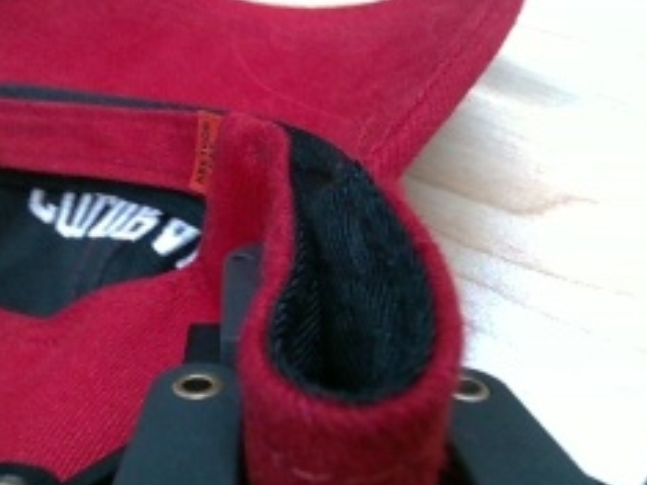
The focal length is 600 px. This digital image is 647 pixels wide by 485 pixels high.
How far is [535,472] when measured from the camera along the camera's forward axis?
0.064 meters

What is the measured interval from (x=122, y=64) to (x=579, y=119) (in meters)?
0.142

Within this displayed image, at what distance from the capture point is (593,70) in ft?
0.609

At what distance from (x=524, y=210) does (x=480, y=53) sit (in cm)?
4.0

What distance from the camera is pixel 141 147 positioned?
0.522 feet

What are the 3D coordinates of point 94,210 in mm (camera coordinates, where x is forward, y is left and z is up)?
(167, 66, 9)

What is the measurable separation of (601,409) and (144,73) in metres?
0.163

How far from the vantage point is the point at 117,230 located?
0.164m

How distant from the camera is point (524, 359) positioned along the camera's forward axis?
0.132 m

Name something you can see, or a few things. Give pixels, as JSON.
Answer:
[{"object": "cap", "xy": [353, 398]}]

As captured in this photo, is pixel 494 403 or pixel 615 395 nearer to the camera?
pixel 494 403

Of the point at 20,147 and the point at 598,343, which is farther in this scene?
the point at 20,147

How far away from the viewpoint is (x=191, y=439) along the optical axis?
66 millimetres

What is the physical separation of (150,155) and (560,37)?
13.0 cm

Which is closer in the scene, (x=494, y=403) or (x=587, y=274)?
(x=494, y=403)

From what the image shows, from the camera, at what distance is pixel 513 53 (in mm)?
194

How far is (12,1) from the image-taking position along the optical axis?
0.206 meters

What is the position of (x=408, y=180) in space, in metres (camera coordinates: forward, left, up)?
(0.166, -0.022, 0.016)
